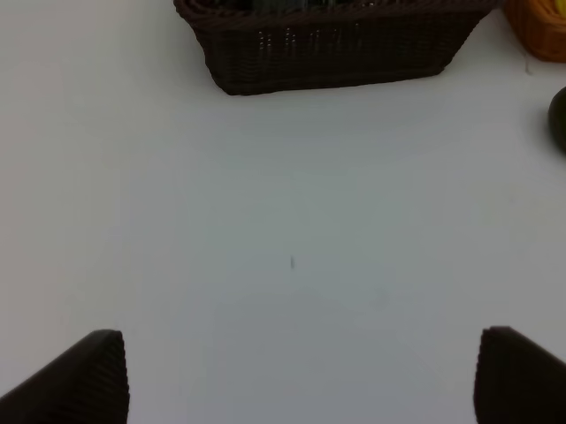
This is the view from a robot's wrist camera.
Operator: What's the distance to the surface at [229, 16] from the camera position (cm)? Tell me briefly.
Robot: Somewhere near 43.5 centimeters.
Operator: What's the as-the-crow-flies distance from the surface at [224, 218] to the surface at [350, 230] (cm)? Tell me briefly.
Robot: approx 10.6 centimeters
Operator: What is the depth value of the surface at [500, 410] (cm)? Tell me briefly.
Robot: Roughly 11.0 centimeters.
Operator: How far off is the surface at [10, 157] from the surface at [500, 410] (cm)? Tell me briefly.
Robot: Straight line: 46.7 centimeters.
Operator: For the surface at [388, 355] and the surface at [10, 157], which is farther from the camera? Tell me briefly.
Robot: That's the surface at [10, 157].
